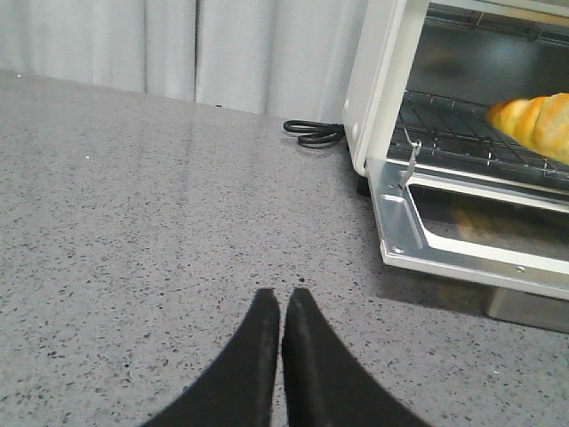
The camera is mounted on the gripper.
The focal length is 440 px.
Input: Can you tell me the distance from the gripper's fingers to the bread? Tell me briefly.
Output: The Euclidean distance from the gripper fingertips to the bread is 13.3 inches.
